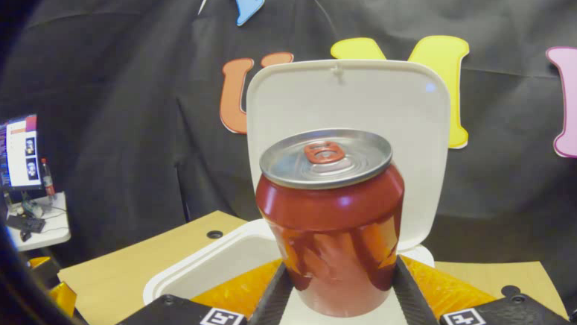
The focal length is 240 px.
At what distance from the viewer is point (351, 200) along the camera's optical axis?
0.08 m

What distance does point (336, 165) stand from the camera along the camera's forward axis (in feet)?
0.29

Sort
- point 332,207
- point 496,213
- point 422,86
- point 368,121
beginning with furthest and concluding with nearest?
point 496,213 > point 368,121 > point 422,86 > point 332,207

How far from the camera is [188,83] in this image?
0.91m

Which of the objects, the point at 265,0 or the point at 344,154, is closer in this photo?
the point at 344,154

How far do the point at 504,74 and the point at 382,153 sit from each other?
1.678ft

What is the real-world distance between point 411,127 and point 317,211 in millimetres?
126

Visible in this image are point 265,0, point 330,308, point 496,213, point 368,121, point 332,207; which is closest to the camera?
point 332,207

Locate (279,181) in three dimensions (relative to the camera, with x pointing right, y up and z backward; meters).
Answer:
(-0.004, -0.008, -0.090)

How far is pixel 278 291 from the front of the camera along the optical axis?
0.361 ft

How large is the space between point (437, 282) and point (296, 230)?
8.0 centimetres

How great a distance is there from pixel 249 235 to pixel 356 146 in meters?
0.21

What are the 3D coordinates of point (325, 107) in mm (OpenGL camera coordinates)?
(30, 53, -194)

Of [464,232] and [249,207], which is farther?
[249,207]

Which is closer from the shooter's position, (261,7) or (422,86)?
(422,86)

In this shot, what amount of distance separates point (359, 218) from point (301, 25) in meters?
0.72

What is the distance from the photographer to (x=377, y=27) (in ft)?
1.55

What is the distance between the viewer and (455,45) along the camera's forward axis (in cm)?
37.1

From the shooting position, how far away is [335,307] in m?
0.11

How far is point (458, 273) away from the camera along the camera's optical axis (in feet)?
1.38

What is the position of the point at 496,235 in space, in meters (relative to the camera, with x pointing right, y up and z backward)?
(0.471, -0.209, -0.372)

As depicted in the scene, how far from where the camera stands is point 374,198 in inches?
3.24

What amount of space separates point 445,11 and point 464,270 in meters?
0.76
